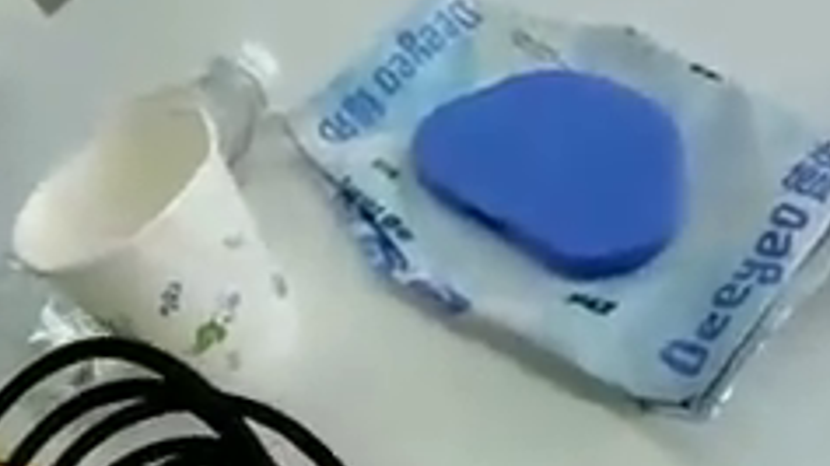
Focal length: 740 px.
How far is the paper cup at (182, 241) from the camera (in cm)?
21.2
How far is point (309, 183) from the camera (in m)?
0.308
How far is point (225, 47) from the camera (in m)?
0.449
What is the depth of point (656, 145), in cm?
22.0
